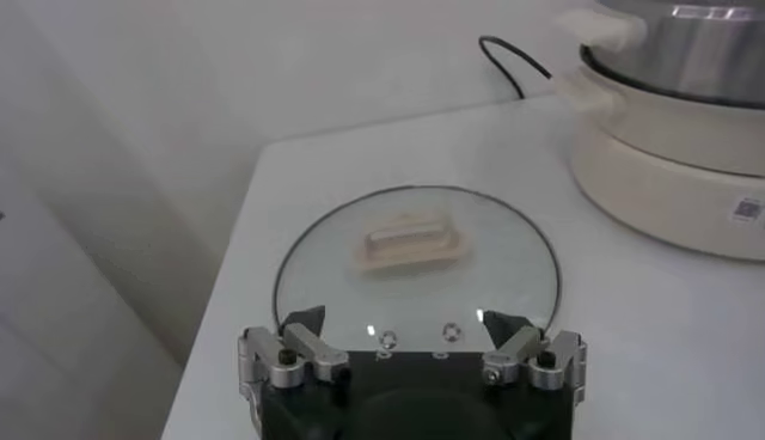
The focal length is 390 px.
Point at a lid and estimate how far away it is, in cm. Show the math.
Position in the image: (426, 256)
Edges: (280, 269), (557, 269)
Size in the image = 557 - 280 = 277 px
True size ~ 28.4 cm
Distance = focal length * true size / size in the image = 390 * 28.4 / 277 = 40.0 cm
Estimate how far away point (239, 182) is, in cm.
71.5
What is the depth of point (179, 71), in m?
0.59
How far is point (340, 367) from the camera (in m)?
0.15
